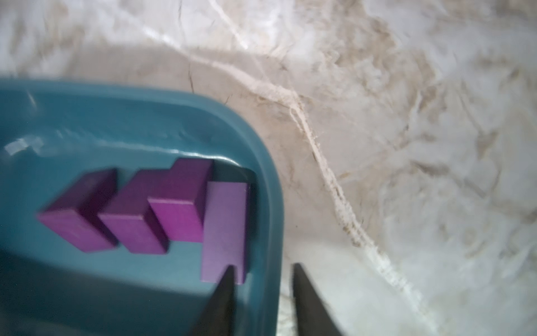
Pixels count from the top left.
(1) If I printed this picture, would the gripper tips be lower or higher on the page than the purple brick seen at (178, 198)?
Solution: lower
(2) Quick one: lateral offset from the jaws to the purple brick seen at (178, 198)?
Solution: 0.052 m to the left
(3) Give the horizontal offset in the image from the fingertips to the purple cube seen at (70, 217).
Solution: 0.121 m to the left
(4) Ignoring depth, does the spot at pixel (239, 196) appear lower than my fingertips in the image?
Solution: no
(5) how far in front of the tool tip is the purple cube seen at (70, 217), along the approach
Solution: 0.027 m
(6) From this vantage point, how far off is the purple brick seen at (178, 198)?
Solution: 0.111 m
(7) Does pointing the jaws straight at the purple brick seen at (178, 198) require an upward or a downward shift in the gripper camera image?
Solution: up
